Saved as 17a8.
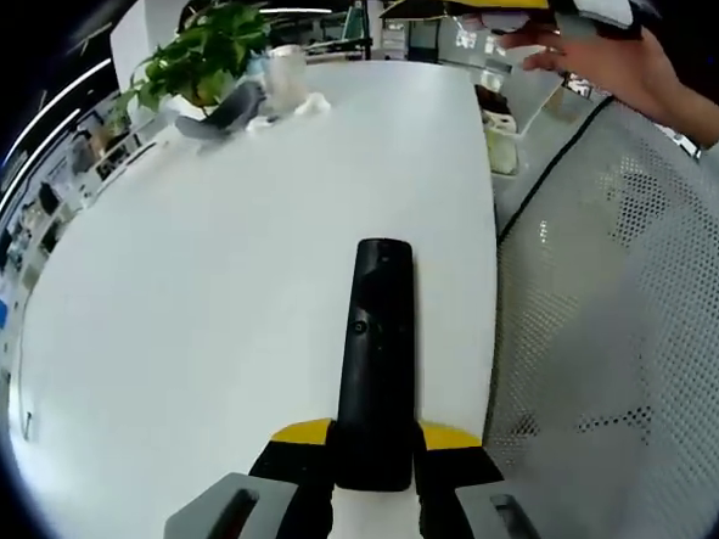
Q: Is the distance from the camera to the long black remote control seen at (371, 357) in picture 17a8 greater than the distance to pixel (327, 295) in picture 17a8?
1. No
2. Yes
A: 1. No
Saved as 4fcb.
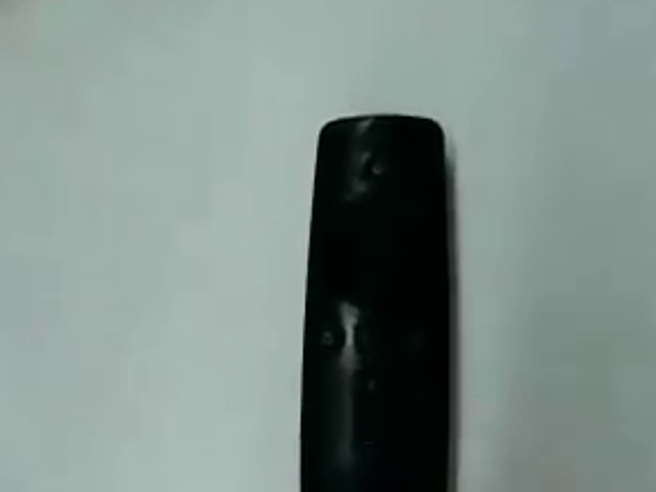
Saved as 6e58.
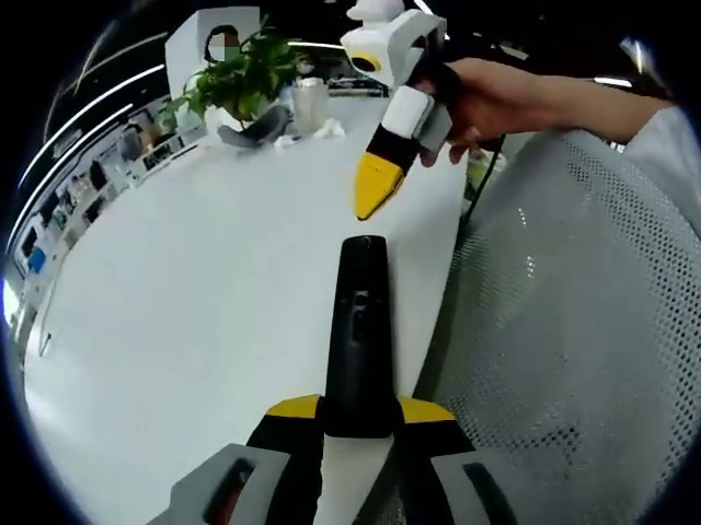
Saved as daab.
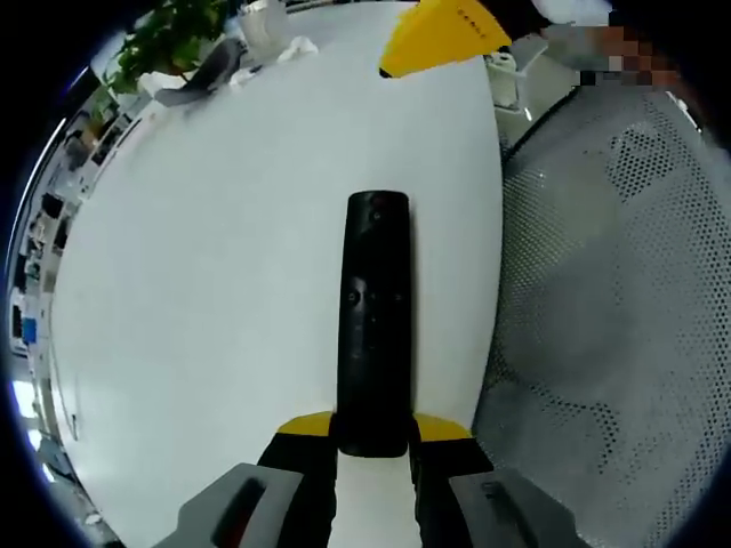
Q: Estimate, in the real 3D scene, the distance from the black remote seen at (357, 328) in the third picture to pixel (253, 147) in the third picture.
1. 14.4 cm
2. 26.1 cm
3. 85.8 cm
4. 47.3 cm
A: 4. 47.3 cm
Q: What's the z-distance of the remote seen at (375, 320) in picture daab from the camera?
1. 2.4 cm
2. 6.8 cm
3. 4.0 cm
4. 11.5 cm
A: 4. 11.5 cm
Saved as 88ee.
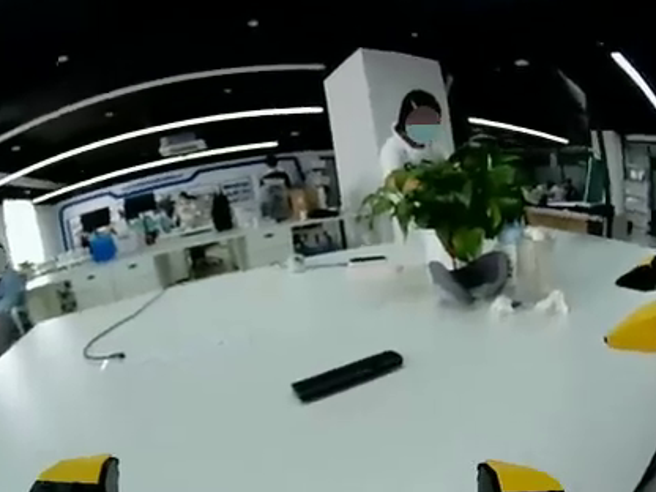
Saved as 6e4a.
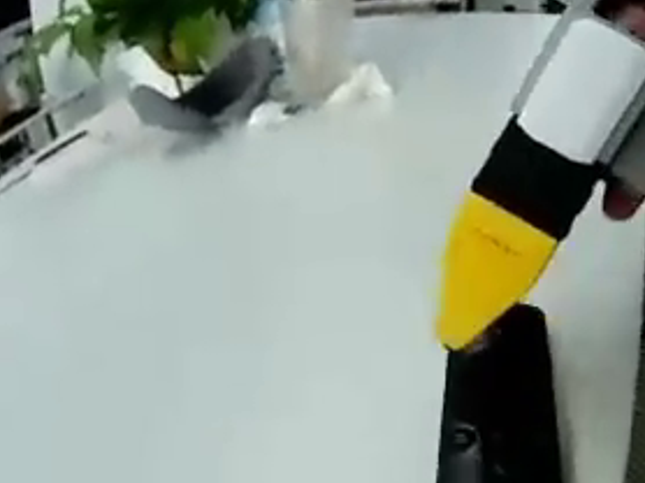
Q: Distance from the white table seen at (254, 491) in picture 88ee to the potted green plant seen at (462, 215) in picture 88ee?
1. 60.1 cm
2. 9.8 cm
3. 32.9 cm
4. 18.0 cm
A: 1. 60.1 cm
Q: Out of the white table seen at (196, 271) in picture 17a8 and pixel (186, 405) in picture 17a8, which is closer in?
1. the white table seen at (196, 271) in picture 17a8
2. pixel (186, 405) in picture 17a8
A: 2. pixel (186, 405) in picture 17a8
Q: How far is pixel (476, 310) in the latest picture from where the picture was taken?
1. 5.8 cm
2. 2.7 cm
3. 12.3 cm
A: 3. 12.3 cm
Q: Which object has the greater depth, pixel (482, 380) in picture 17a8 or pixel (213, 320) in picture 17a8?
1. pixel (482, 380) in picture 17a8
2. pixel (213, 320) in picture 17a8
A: 2. pixel (213, 320) in picture 17a8
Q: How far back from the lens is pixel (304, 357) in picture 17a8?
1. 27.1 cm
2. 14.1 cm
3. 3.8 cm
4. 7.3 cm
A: 2. 14.1 cm
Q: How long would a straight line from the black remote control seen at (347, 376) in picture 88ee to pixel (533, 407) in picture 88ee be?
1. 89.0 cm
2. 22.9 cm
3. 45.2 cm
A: 2. 22.9 cm
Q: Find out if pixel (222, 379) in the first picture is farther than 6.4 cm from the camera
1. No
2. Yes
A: 2. Yes
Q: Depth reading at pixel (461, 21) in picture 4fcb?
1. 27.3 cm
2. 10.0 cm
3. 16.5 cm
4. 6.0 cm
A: 3. 16.5 cm
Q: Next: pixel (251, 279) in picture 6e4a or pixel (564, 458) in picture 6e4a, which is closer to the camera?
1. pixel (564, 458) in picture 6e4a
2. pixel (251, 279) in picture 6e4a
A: 1. pixel (564, 458) in picture 6e4a
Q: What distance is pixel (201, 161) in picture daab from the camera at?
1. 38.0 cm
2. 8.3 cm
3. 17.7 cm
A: 3. 17.7 cm
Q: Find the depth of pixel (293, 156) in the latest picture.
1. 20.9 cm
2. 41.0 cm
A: 2. 41.0 cm
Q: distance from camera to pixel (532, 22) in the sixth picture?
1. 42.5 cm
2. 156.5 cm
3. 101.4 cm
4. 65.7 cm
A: 3. 101.4 cm
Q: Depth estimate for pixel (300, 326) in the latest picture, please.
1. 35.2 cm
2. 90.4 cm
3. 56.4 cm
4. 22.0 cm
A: 4. 22.0 cm
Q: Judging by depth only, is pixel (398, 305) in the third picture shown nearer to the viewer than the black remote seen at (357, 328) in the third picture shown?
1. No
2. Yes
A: 1. No
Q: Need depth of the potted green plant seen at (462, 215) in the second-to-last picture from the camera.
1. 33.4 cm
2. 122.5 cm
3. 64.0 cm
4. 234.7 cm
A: 3. 64.0 cm
